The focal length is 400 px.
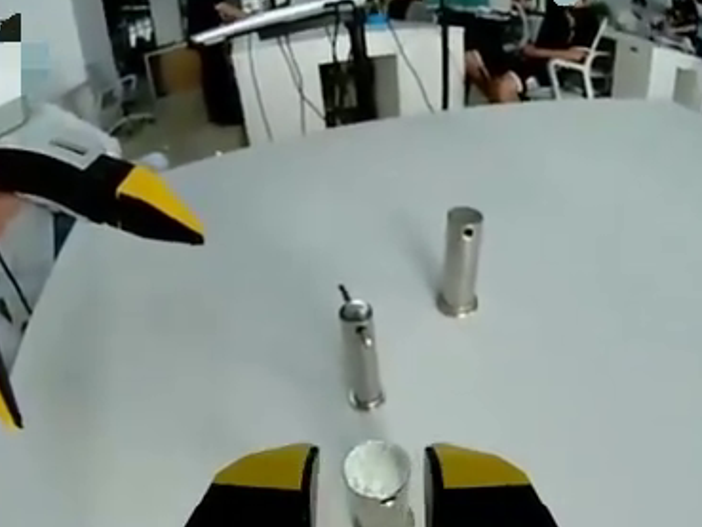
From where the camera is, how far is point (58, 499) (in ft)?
0.483

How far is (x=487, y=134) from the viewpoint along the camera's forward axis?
0.476 m

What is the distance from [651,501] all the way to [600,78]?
363.4cm

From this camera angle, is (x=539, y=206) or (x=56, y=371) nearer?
(x=56, y=371)

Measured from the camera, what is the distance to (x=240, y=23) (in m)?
0.477

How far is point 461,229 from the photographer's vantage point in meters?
0.201

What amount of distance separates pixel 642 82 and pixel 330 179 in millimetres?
3272

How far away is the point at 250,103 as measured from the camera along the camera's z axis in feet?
6.127

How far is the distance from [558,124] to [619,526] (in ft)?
1.727

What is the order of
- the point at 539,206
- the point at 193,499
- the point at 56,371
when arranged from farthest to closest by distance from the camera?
the point at 539,206, the point at 56,371, the point at 193,499

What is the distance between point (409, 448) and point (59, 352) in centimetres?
25.4

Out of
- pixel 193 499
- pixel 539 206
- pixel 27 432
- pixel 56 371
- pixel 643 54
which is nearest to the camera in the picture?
pixel 193 499

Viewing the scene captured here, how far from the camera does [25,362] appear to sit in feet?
0.752

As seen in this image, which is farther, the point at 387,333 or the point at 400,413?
the point at 387,333

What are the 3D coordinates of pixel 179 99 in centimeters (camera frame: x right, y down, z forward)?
(-191.4, -183.7, 396.0)

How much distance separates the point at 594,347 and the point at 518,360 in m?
0.051

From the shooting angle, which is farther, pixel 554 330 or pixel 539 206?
pixel 539 206

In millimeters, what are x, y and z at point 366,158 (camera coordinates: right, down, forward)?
(17, -116, 435)

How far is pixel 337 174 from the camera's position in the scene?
411 millimetres

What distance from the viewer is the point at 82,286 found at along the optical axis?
0.984 feet

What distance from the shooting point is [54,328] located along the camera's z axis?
0.851ft

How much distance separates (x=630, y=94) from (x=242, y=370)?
3.537 metres

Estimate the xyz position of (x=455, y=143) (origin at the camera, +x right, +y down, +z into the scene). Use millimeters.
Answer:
(125, -143, 455)
